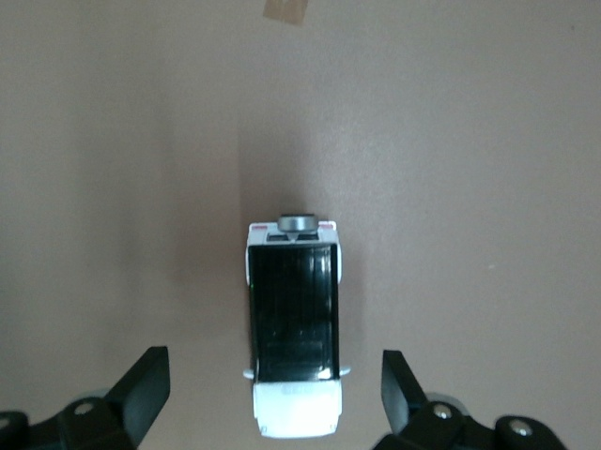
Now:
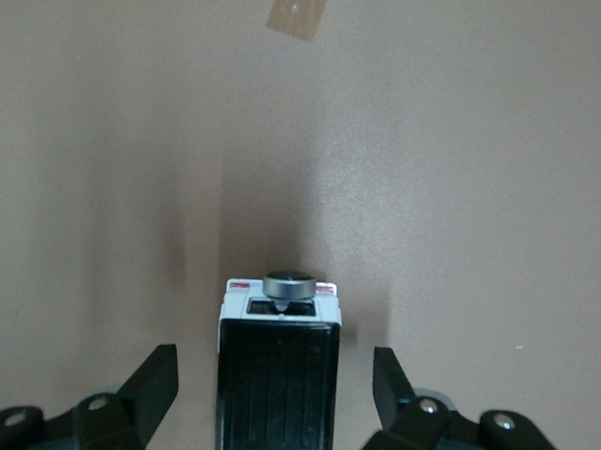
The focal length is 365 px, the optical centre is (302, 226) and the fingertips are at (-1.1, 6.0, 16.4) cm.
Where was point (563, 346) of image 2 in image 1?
[529, 263]
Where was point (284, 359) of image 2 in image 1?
[297, 272]
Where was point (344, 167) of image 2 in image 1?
[335, 128]
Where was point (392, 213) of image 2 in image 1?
[378, 163]
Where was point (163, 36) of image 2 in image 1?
[180, 32]
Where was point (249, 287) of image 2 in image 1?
[266, 227]
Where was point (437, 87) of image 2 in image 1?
[408, 54]
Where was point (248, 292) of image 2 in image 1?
[266, 230]
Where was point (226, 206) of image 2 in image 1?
[243, 168]
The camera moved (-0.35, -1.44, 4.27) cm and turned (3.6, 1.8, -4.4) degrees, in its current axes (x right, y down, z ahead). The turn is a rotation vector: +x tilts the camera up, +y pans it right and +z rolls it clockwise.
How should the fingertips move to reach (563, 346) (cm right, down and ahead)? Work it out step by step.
Match in image 1: (529, 263)
Lens distortion: small
With the camera's turn undone = (529, 263) rotated by (-3.6, -1.8, 4.4) degrees = (511, 302)
Disparity in x = 511 - 563 = -52 px
Pixels from centre = 511 - 302 = 209 px
Depth = (focal length * move right - pixels from centre * move ahead) / disparity = (365 * (-0.35) - 209 * 4.27) / (-52) = (-127.75 - 892.43) / (-52) = -1020.18 / (-52) = 19.6 cm
Right of the camera: about 14.2 cm
Down from the camera: about 6.5 cm
From the fingertips = (right, down, depth) - fingertips = (14.2, 6.5, 19.6) - (-1.1, 6.0, 16.4) = (15.3, 0.5, 3.2) cm
Between the fingers? no
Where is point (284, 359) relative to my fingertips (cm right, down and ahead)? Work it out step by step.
Match in image 1: (297, 272)
Lens distortion: small
With the camera's turn undone = (297, 272) rotated by (-3.6, -1.8, 4.4) degrees = (281, 295)
Disparity in y = 295 - 359 = -64 px
Pixels from centre = 295 - 226 = 69 px
Depth = (focal length * move down - pixels from centre * move ahead) / disparity = (365 * (-1.44) - 69 * 4.27) / (-64) = (-525.6 - 294.63) / (-64) = -820.23 / (-64) = 12.8 cm
Right of the camera = (x - centre x) * depth / focal length = (284 - 302) * 12.8 / 365 = -0.6 cm
Down from the camera = (y - centre y) * depth / focal length = (359 - 226) * 12.8 / 365 = 4.7 cm
From the fingertips = (right, down, depth) - fingertips = (-0.6, 4.7, 12.8) - (-1.1, 6.0, 16.4) = (0.5, -1.3, -3.6) cm
Between the fingers? maybe
